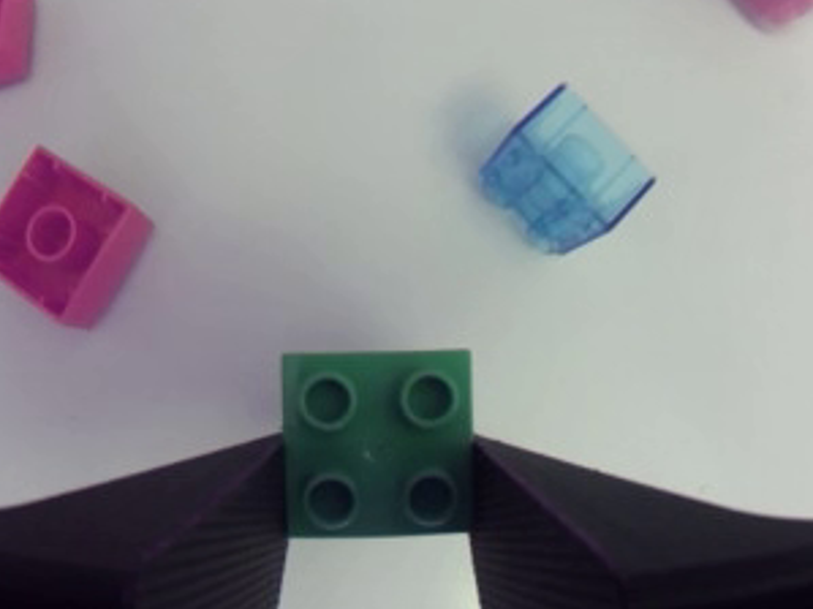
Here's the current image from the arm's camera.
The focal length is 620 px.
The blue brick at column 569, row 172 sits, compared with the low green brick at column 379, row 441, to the right in the photo.
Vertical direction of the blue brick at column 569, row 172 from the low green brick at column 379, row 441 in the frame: up
